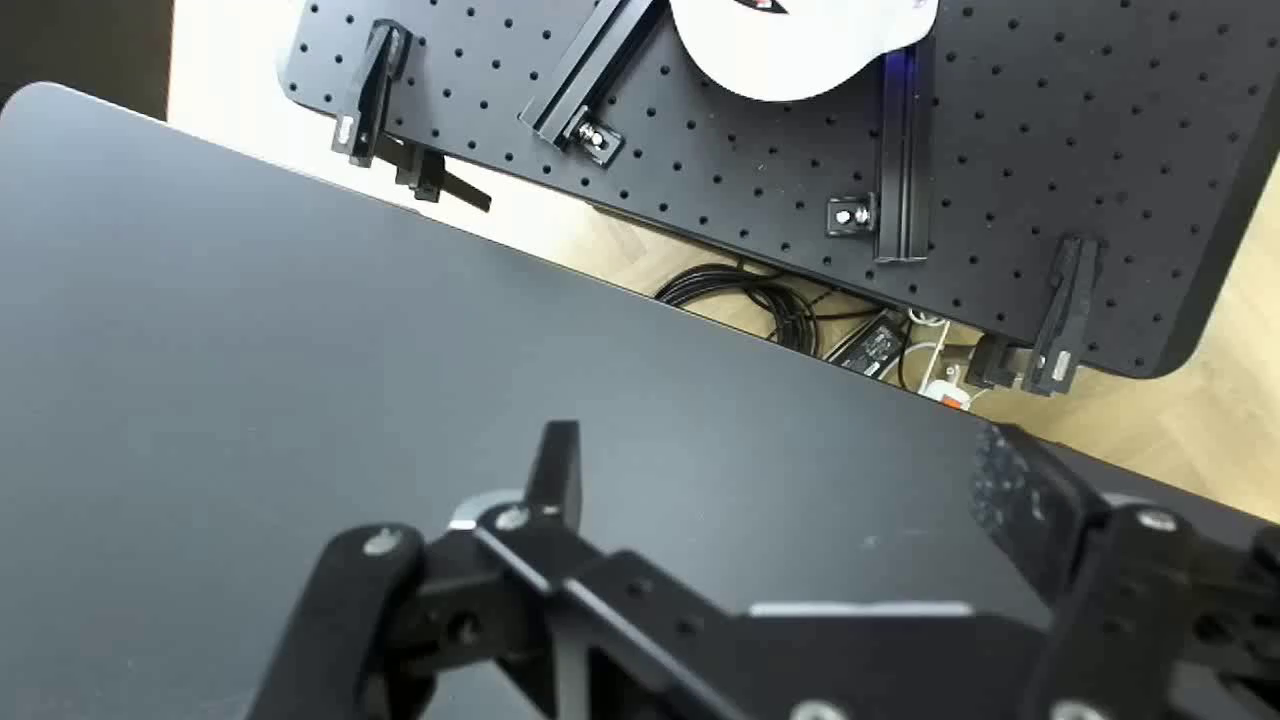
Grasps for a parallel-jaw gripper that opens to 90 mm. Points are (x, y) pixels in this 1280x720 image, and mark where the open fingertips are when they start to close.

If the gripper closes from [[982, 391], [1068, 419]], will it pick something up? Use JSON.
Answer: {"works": false, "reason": "slips"}

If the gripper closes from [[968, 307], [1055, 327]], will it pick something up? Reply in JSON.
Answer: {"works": false, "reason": "finger_hits_object"}

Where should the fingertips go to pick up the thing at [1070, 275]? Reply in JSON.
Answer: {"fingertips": [[1025, 310], [1089, 325]]}

